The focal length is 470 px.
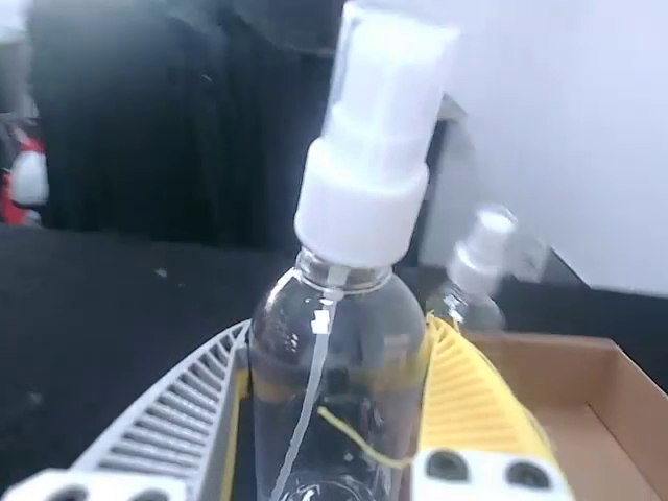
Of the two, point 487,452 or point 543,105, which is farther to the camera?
point 543,105

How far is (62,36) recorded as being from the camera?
521 mm

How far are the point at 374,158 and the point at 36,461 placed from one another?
26.3 cm

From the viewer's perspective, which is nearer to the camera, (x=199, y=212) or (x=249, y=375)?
(x=249, y=375)

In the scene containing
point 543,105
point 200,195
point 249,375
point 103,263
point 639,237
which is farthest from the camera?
point 543,105

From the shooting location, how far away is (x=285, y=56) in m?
0.593

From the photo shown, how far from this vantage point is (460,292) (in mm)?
236

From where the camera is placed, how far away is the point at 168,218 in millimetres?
640

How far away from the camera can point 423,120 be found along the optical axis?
7.8 centimetres

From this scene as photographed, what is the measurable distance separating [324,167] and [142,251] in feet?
1.361

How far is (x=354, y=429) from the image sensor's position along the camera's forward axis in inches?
4.17

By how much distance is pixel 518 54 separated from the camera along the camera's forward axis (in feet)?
5.229

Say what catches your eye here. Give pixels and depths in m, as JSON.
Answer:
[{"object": "bottle", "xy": [335, 354], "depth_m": 0.100}]

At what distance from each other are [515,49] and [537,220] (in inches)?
23.11

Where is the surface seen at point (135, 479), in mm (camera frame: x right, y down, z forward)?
(-28, 35, 71)

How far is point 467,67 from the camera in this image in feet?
6.003

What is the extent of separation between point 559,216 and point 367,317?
4.913 ft

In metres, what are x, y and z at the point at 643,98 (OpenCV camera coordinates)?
(0.779, -0.354, 1.150)
